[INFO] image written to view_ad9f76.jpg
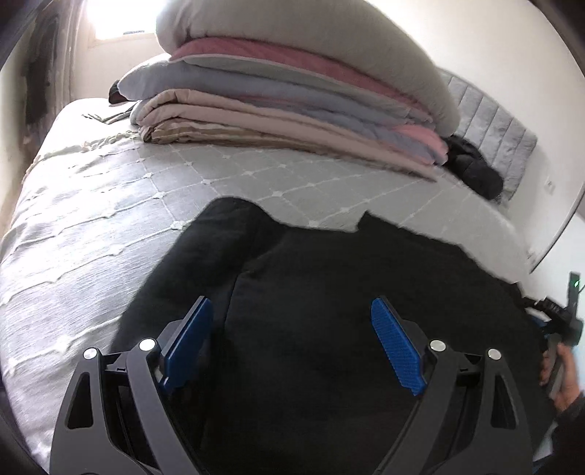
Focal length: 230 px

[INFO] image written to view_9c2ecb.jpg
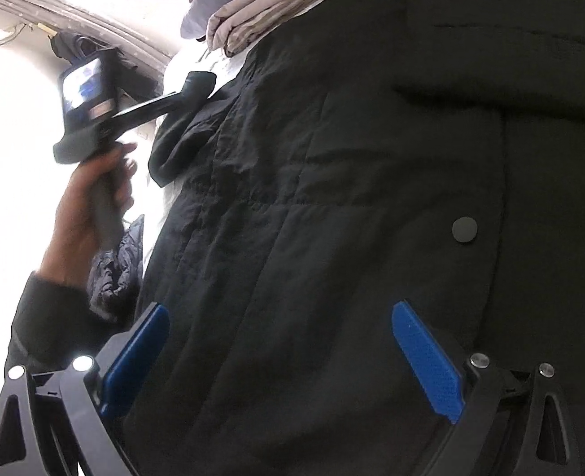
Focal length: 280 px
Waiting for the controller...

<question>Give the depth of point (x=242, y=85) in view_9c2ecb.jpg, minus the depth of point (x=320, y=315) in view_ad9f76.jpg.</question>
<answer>23.4 centimeters</answer>
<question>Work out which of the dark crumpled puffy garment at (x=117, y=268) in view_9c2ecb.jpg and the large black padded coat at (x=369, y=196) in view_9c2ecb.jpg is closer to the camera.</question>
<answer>the large black padded coat</answer>
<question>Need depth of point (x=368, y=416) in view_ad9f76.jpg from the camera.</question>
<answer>approximately 11.1 centimeters</answer>
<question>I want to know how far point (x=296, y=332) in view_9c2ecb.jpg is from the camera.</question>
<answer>approximately 18.5 centimeters</answer>
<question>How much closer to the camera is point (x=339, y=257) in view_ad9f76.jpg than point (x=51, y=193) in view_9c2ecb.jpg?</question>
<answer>68.6 centimeters</answer>
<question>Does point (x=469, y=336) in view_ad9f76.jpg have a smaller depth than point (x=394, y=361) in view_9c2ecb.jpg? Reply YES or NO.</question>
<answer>NO</answer>
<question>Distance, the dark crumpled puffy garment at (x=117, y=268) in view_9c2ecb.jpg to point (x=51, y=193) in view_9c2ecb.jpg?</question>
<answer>approximately 95.8 centimeters</answer>
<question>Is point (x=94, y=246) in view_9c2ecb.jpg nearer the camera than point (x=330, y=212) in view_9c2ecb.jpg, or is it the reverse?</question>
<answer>point (x=330, y=212) in view_9c2ecb.jpg</answer>
